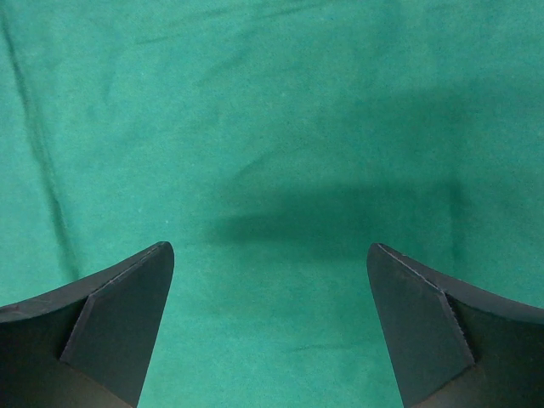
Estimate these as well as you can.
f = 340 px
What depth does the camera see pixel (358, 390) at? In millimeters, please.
Approx. 202mm
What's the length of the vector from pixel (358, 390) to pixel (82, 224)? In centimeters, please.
Approx. 19.5cm
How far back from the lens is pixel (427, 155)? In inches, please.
Approx. 6.4in
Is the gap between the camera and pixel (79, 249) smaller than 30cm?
Yep
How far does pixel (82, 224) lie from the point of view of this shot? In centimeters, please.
Approx. 20.1cm
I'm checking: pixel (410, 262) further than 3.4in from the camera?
Yep
